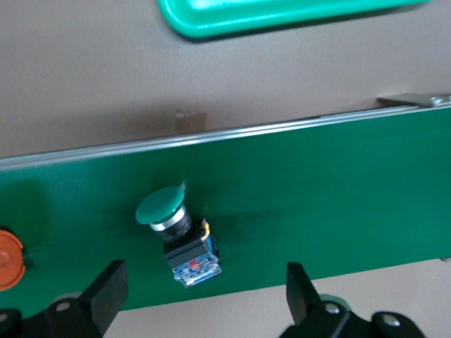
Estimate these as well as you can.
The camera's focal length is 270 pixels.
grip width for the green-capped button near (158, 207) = 3.9 cm
